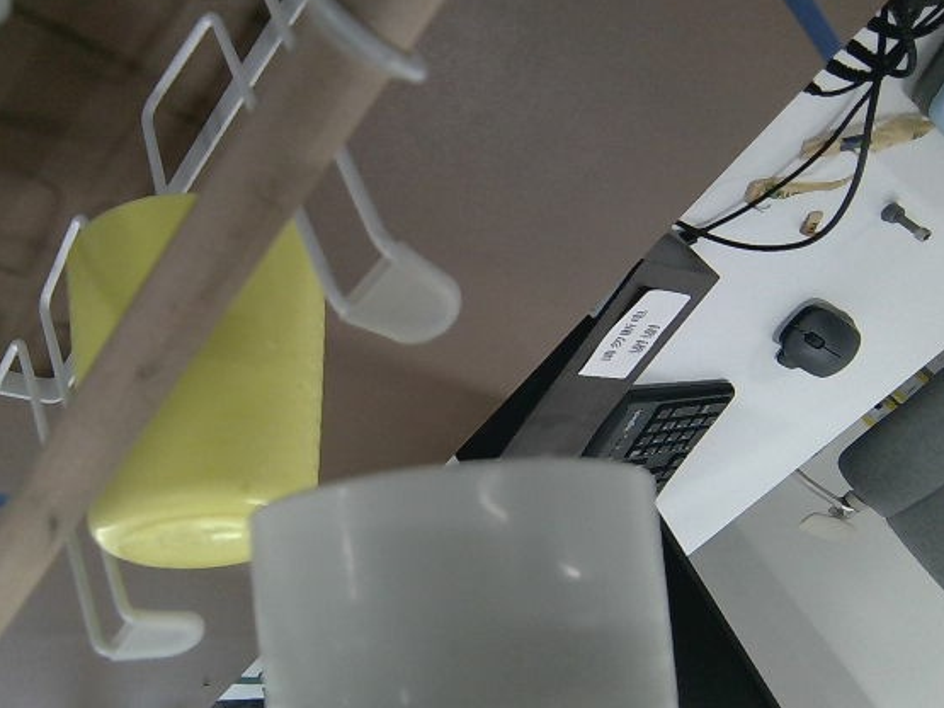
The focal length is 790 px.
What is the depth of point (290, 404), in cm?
19.9
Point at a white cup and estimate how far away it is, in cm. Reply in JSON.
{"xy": [463, 620], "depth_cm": 10.3}
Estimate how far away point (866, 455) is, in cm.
180.9
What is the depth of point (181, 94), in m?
0.276
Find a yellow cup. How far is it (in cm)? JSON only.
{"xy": [232, 439], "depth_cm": 18.6}
